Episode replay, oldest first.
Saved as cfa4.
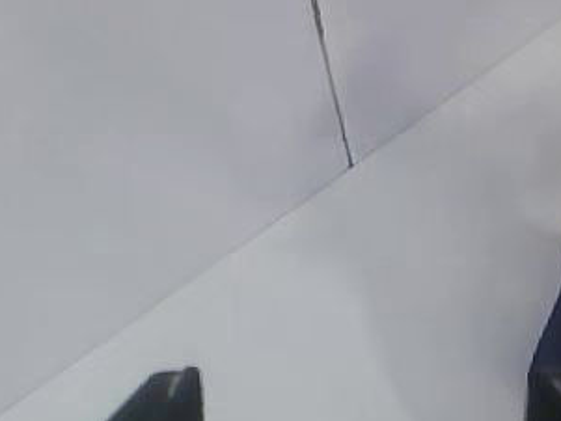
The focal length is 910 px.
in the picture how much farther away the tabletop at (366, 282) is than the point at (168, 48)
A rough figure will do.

Around 11 centimetres, I think.

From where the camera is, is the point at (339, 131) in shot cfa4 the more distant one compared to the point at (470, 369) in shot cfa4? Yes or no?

Yes

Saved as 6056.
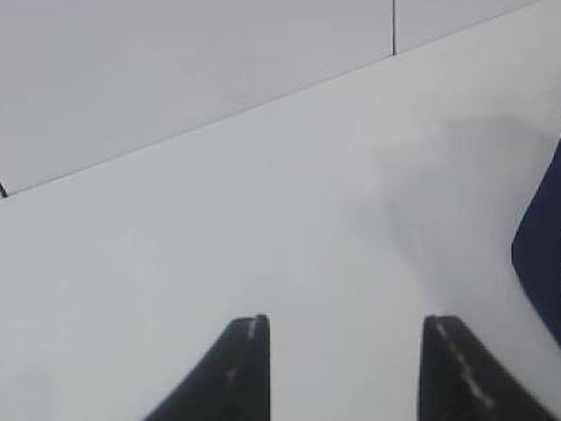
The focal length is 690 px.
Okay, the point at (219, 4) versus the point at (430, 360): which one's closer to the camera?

The point at (430, 360) is the nearer one.

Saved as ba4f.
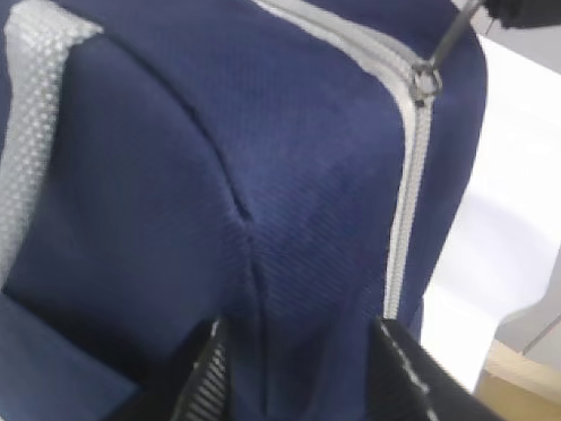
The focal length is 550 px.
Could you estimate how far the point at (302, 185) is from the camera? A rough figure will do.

I'd say 10 centimetres.

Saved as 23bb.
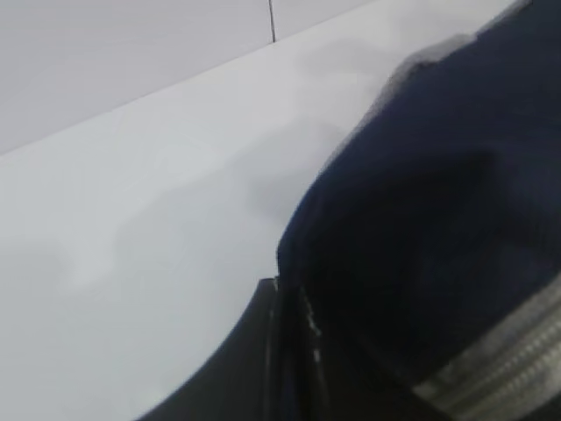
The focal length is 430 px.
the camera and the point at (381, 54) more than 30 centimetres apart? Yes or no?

Yes

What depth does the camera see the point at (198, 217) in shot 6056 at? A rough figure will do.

59 centimetres.

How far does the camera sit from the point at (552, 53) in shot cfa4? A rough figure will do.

83 centimetres, roughly.

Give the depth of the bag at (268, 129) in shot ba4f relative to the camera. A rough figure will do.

The bag at (268, 129) in shot ba4f sits about 10 centimetres away.

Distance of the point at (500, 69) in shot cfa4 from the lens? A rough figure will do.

Roughly 83 centimetres from the viewpoint.

